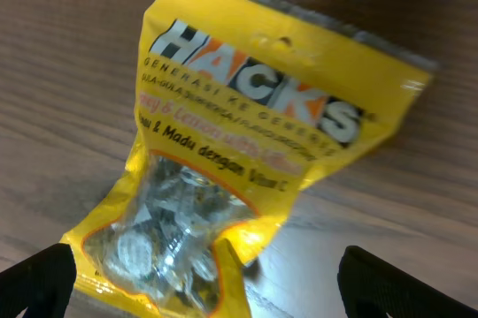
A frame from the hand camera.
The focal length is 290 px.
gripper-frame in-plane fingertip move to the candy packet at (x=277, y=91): Right by 0.029 m, up by 0.047 m.
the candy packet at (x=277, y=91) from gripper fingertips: 0.068 m.
